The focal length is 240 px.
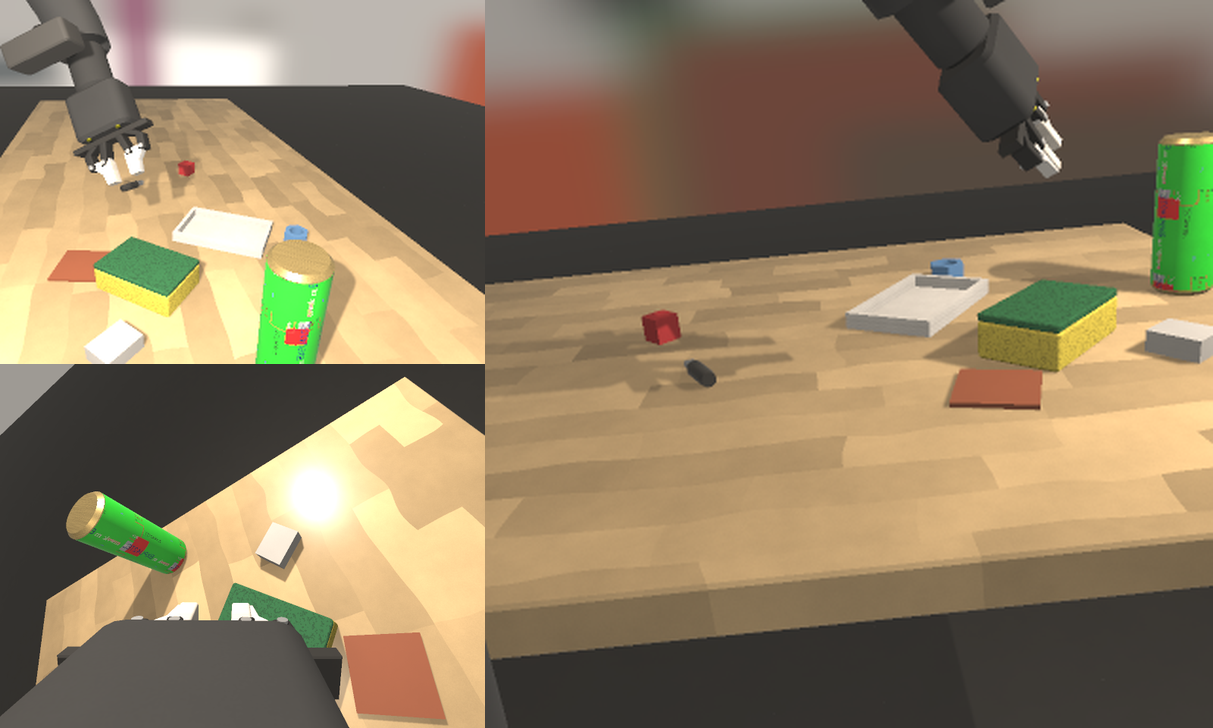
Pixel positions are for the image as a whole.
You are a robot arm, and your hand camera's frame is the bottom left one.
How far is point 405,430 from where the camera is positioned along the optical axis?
0.265 m

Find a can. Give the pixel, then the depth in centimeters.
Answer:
(124, 533), 25.4 centimeters

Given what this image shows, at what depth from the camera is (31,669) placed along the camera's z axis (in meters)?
1.384

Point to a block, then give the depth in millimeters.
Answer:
(278, 544), 264 millimeters

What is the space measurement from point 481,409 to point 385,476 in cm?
94.5

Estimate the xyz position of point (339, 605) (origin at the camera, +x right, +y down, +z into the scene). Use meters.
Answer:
(0.091, 0.056, 0.231)

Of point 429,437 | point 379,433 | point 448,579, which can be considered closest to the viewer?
point 448,579

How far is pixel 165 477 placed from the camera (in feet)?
4.854

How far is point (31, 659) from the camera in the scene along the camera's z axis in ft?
4.648

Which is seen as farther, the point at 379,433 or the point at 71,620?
the point at 71,620

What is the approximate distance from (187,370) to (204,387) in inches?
14.19

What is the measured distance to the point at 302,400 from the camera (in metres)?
1.207

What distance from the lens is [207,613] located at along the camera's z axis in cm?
29.1

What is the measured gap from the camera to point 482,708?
16.8 centimetres

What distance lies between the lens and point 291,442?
3.737 ft

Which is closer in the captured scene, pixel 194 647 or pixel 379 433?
pixel 194 647

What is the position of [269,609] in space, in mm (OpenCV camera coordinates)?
(25, 58, 222)

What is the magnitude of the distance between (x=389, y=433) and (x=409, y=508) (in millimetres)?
97

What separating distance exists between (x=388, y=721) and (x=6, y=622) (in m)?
2.334

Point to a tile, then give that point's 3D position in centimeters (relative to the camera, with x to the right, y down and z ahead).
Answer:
(391, 675), at (11.8, 10.2, 19.2)
